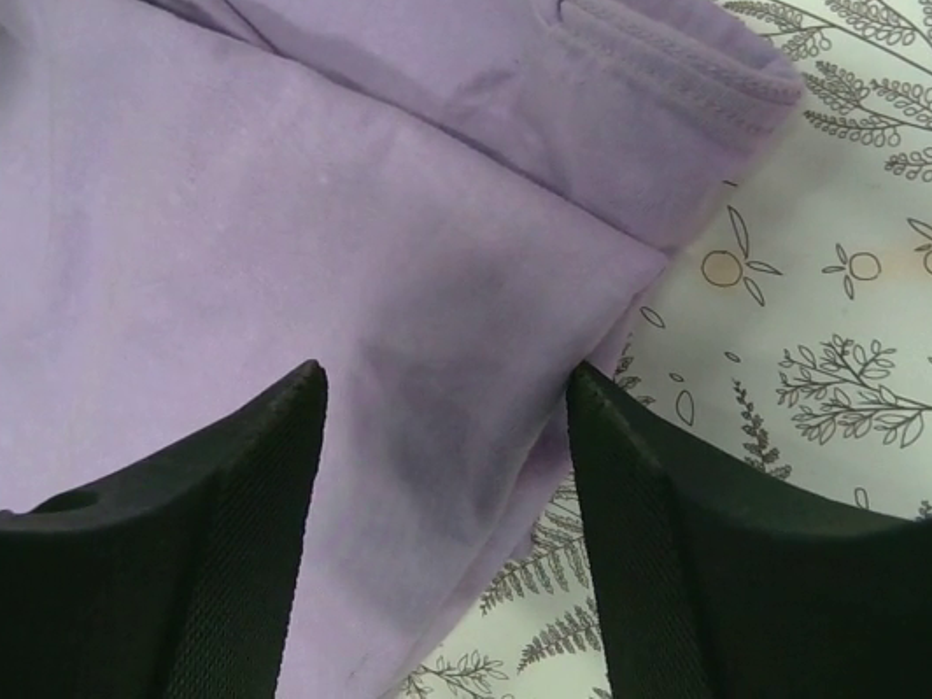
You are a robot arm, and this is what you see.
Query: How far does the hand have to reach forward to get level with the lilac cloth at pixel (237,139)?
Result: 2.3 inches
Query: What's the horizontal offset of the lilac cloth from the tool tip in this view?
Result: left by 2.1 inches
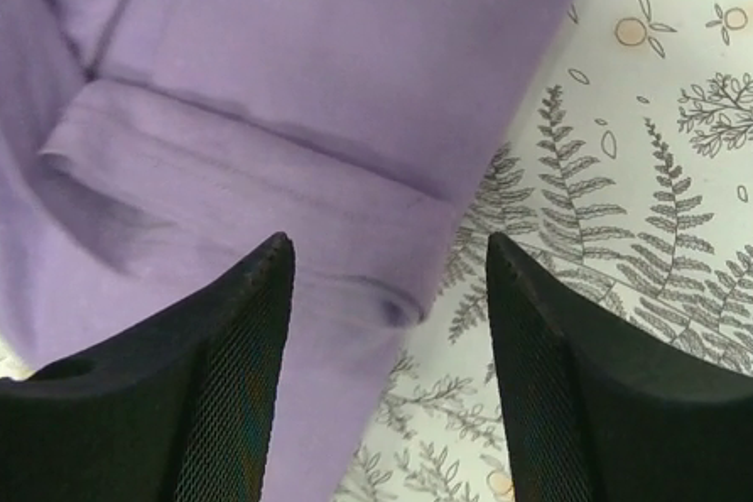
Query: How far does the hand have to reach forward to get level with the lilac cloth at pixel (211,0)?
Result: 4.1 inches
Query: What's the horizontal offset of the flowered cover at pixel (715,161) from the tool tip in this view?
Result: right by 3.7 inches
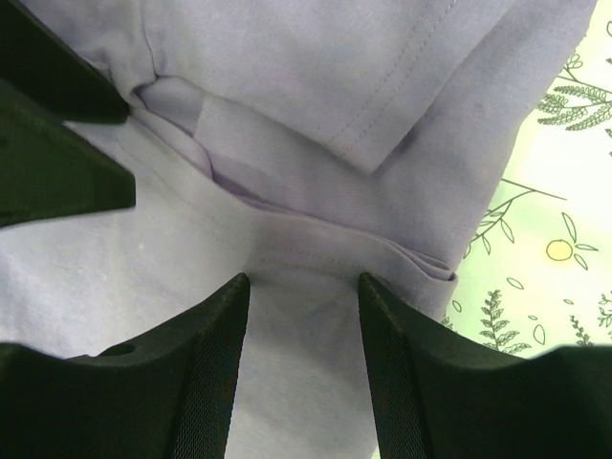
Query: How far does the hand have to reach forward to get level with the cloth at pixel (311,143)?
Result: 1.4 inches
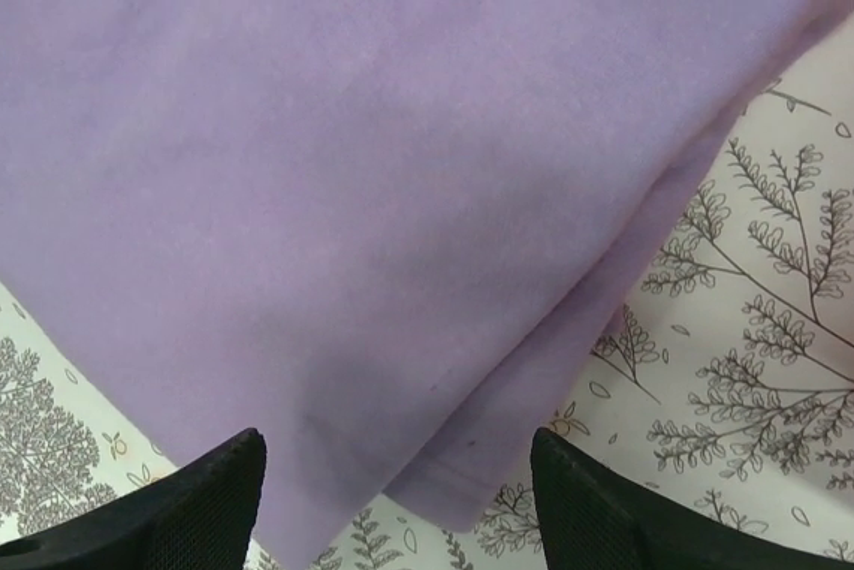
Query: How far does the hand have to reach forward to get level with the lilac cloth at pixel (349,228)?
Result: 2.3 inches
